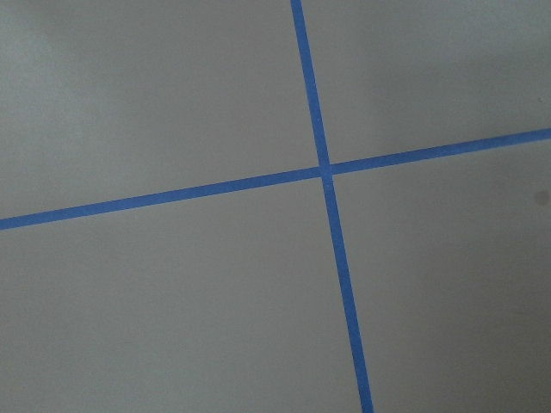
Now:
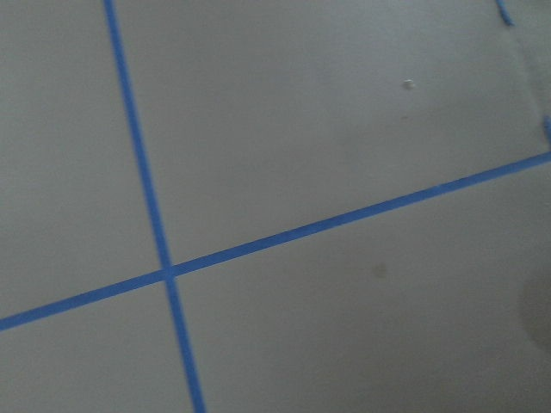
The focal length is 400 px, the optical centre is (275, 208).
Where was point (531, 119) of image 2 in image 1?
out of view
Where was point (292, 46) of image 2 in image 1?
out of view
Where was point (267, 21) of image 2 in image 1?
out of view
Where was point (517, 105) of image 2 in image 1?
out of view
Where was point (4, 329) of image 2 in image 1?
[254, 187]
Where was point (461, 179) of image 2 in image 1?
out of view
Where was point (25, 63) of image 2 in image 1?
out of view
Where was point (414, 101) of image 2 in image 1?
out of view
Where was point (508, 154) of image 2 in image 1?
out of view
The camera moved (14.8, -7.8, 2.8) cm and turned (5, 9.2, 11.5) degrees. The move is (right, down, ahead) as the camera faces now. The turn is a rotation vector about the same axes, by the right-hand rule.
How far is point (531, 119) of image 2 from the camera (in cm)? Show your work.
Same point in image 1: out of view, so can't triangulate
Depth by eye ≈ 42.1 cm
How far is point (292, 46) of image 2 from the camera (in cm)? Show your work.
Same point in image 1: out of view, so can't triangulate
Depth by eye ≈ 40.6 cm
